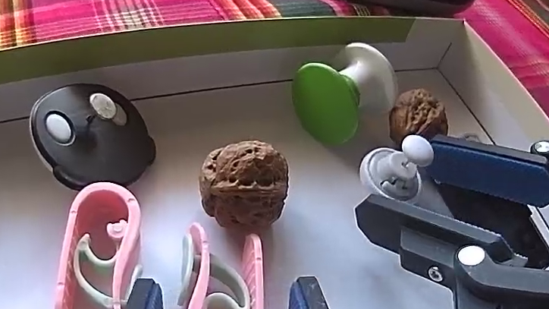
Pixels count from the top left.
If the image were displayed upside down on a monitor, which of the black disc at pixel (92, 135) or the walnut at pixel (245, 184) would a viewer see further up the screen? The walnut
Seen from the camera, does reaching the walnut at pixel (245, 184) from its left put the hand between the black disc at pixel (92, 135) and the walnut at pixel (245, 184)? Yes
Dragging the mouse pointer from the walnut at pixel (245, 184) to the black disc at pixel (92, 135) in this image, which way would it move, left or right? Left
